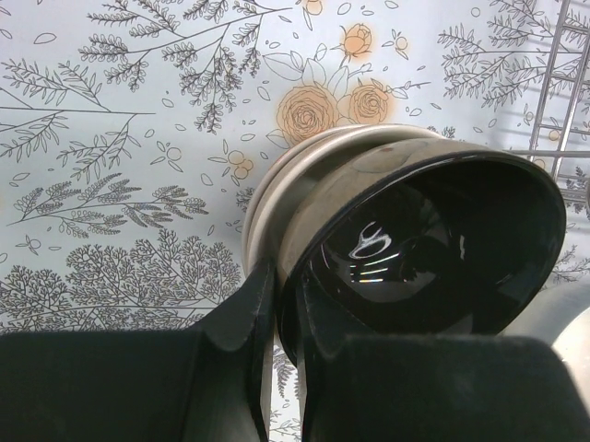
**Give an estimate of the distance between the point at 523,102 and the point at 127,176. [m]**
0.270

**For this image, determine the depth of the point at 98,262. [m]**
0.220

**What's the distance to the point at 127,176 from the camera position (m)?**
0.213

**Depth ordering question: the point at 136,227 in front of the point at 320,156 relative to the camera? True or false?**
false

